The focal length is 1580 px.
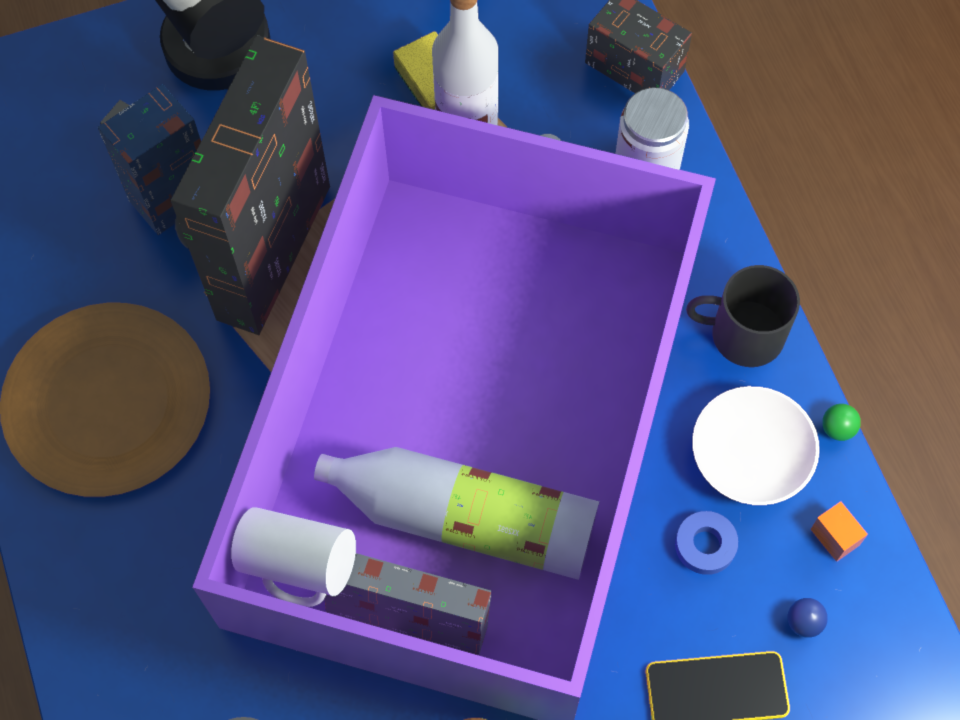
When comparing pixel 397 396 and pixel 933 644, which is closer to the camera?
pixel 933 644

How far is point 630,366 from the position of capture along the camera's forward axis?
185.3cm

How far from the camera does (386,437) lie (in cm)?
182.0

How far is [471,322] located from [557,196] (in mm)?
181

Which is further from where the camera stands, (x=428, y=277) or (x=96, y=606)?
(x=428, y=277)

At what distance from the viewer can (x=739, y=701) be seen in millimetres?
1693

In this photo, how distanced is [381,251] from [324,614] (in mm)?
519

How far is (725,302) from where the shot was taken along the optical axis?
5.853ft

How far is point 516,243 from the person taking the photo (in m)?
1.918

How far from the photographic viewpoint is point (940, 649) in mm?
1722

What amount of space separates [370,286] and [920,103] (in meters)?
1.393

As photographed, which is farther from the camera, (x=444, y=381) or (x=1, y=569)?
(x=1, y=569)

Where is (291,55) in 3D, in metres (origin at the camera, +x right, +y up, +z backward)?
(-0.201, 0.324, -1.681)

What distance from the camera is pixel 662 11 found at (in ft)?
9.665

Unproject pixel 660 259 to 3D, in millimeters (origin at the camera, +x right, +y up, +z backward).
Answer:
(218, 121, -1908)

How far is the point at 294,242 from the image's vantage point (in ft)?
6.186

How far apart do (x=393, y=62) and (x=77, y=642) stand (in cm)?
82.1

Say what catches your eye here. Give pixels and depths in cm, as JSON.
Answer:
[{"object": "jar", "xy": [654, 128], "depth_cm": 185.3}, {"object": "phone", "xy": [718, 688], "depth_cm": 169.8}]
